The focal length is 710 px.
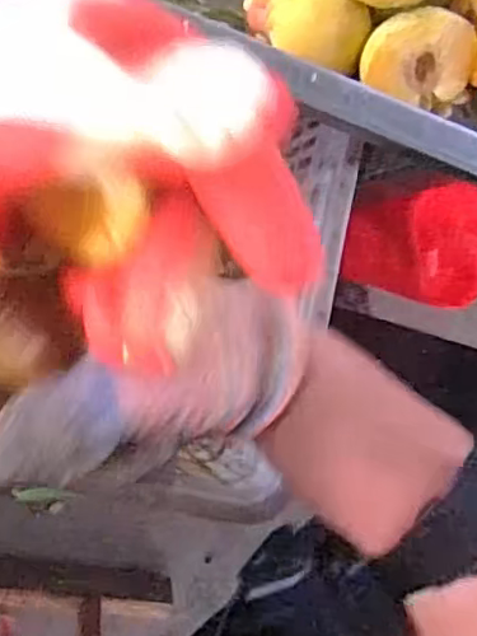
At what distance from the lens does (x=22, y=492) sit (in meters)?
0.736

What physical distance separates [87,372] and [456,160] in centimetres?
22.8

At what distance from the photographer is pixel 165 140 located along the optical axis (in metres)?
0.181

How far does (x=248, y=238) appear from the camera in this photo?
210mm

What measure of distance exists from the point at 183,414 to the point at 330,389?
8.9 cm

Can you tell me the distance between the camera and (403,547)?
0.955ft

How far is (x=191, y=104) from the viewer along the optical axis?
7.07 inches

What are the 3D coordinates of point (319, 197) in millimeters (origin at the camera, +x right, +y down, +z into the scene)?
(61, -94, 544)

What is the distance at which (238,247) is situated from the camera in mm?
211

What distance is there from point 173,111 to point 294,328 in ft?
0.373

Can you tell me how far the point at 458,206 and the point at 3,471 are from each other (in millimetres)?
442

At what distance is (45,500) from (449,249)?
1.564ft

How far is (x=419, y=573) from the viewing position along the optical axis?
0.288m

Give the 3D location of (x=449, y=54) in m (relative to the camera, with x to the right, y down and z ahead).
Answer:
(0.109, -0.139, 0.371)

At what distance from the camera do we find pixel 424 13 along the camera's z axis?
1.166 feet

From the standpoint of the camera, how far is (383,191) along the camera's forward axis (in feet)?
1.912

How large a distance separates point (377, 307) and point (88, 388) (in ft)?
2.561

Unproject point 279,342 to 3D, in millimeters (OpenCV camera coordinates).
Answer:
(14, 8, 266)
